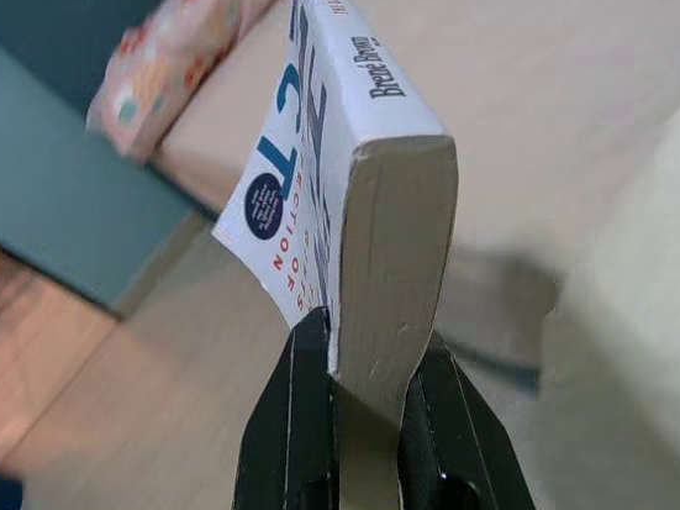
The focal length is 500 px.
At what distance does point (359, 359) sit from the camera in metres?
0.072

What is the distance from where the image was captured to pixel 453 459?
6.5 cm

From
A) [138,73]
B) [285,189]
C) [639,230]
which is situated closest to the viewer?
[285,189]

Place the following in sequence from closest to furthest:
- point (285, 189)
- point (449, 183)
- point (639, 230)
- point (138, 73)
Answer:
point (449, 183)
point (285, 189)
point (639, 230)
point (138, 73)

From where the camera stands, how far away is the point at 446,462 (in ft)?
0.213

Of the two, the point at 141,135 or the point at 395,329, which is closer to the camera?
the point at 395,329

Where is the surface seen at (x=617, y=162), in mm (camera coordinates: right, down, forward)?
(188, -63, 346)

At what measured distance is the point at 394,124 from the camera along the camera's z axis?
0.209ft

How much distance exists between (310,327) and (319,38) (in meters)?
0.062

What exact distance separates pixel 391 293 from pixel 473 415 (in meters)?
0.021

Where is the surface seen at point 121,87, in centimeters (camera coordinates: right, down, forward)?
(-45.6, -35.0, 102.1)

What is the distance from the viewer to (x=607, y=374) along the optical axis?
11.02 inches

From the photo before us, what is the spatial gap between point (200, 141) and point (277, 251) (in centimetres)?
69.6

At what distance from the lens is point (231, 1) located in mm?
1061

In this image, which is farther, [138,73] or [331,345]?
[138,73]

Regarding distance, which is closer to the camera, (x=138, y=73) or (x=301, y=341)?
(x=301, y=341)

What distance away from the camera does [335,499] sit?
0.210 ft

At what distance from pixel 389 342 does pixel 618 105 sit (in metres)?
0.387

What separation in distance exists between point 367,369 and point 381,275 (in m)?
0.015

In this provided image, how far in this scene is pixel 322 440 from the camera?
0.065 metres

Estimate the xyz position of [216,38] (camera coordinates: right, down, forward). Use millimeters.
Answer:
(-271, -472, 1081)

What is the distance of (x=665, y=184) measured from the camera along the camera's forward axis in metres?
0.311

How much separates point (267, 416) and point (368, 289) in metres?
0.023
